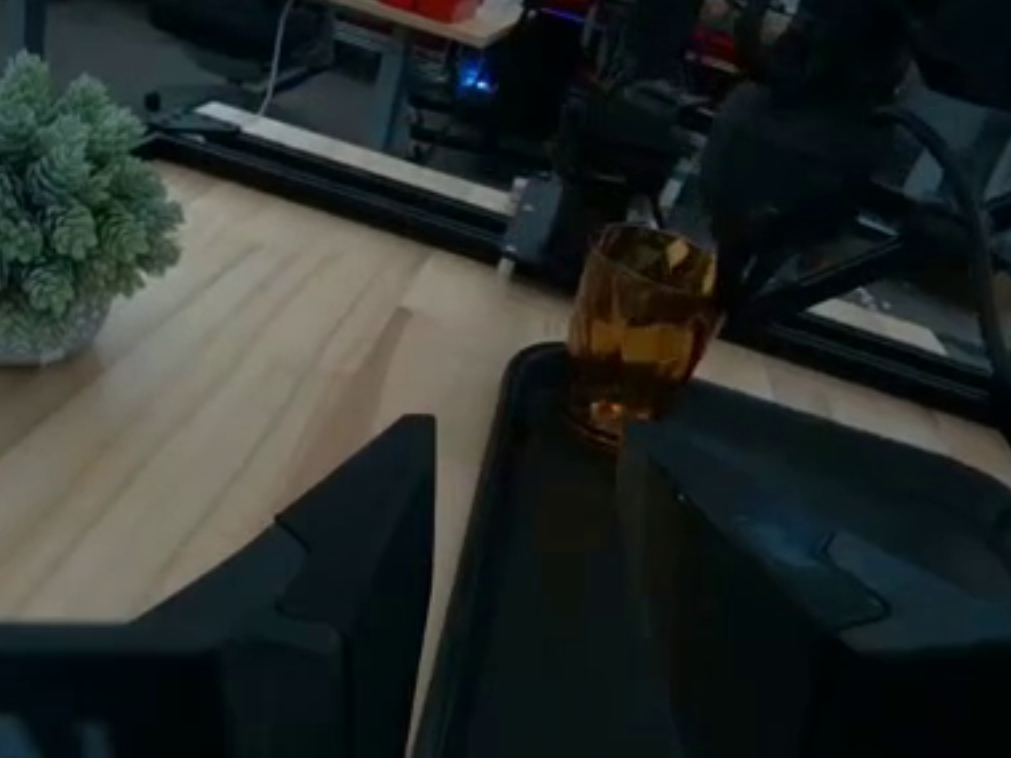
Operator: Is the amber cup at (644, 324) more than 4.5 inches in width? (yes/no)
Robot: no
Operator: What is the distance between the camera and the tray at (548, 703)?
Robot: 33.6 centimeters
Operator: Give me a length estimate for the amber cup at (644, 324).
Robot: 12.8 centimeters
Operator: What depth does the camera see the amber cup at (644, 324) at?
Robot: 47.2 centimeters
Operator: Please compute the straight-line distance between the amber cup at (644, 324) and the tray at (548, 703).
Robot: 21.0 centimeters
